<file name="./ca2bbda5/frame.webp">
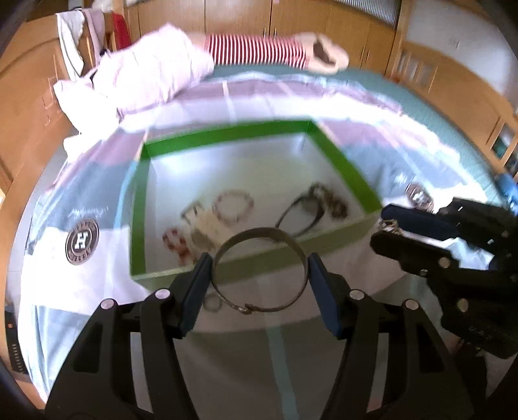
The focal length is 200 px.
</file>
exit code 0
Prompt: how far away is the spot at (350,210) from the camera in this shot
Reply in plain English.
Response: Approximately 0.261 m.

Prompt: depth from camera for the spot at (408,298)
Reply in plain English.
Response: 0.192 m, roughly.

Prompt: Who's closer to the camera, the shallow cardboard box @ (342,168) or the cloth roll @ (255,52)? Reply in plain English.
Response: That would be the shallow cardboard box.

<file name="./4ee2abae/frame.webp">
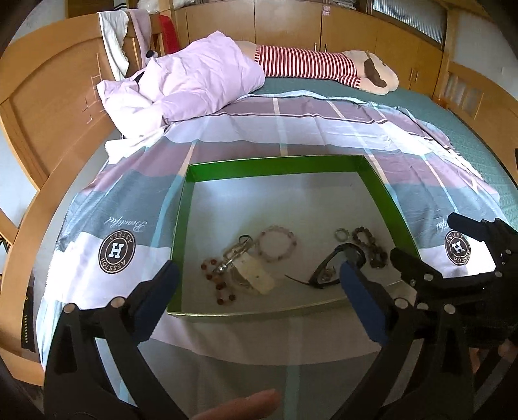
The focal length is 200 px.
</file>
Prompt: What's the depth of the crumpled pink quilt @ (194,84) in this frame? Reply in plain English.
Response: That's 0.475 m.

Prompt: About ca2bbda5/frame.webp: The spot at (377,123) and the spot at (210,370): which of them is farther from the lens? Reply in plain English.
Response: The spot at (377,123) is further away.

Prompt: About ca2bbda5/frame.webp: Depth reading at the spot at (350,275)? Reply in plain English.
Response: Depth: 0.218 m.

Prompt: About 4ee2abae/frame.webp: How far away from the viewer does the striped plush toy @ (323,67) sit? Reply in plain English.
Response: Its depth is about 0.759 m.

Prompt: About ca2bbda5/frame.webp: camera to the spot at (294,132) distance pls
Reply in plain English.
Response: Around 0.319 m.

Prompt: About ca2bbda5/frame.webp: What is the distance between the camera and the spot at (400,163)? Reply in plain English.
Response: 0.368 m, roughly.

